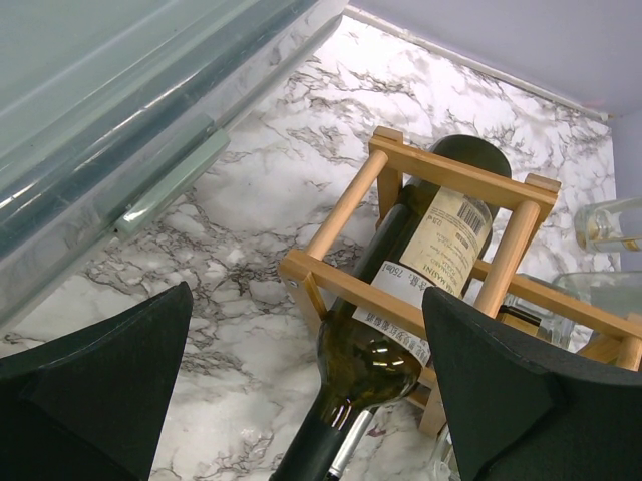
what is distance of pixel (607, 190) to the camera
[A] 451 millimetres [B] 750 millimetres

[B]

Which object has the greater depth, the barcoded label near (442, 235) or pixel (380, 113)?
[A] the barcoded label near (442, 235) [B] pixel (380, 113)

[B]

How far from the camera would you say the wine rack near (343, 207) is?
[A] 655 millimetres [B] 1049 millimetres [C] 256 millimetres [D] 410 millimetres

[C]

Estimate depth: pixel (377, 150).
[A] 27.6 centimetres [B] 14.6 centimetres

[A]

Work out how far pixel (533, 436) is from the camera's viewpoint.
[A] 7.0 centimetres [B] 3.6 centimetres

[A]

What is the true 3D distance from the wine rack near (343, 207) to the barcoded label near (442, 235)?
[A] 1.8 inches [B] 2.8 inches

[B]

